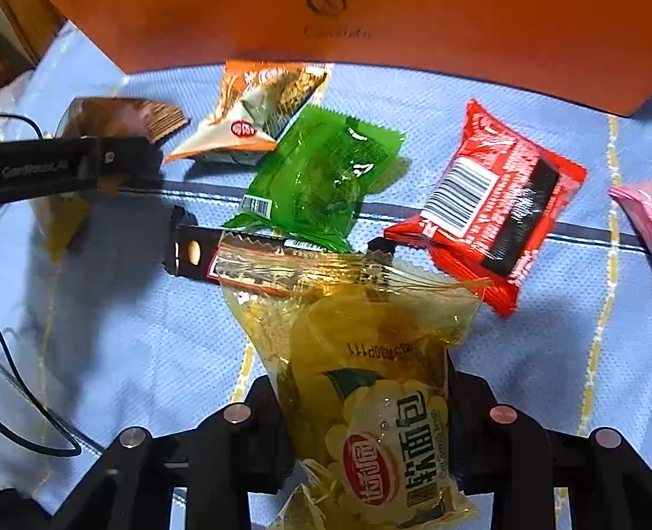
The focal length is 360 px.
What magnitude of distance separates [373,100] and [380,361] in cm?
11.5

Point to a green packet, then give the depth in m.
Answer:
(318, 178), 0.124 m

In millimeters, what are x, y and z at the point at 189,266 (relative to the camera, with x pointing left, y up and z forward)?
(51, -1, 129)

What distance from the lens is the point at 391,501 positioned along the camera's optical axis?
7.1 centimetres

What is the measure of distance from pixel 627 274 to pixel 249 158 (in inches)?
6.31

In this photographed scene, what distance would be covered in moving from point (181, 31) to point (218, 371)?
158mm

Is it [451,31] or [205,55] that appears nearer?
[451,31]

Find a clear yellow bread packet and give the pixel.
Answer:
(371, 383)

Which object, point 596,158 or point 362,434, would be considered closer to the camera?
point 362,434

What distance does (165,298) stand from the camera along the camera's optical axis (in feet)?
0.496

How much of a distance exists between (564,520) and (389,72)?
0.213m

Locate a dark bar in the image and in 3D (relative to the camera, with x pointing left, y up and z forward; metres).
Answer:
(195, 254), at (0.048, 0.003, 0.127)

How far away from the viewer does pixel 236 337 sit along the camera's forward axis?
0.140 m

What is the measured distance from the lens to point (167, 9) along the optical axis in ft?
0.402

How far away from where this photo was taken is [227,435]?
0.233 feet

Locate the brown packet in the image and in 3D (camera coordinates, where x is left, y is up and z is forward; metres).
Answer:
(125, 117), at (0.098, 0.068, 0.143)

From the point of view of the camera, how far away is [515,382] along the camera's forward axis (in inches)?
4.46

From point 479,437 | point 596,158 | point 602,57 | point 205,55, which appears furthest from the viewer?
point 205,55

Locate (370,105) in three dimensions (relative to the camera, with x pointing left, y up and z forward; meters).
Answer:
(-0.018, 0.069, 0.146)

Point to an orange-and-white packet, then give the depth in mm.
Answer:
(254, 108), 137 mm

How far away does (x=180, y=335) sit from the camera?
0.147 m

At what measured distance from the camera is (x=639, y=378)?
99 mm

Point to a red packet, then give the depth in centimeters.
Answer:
(493, 202), 10.5 centimeters
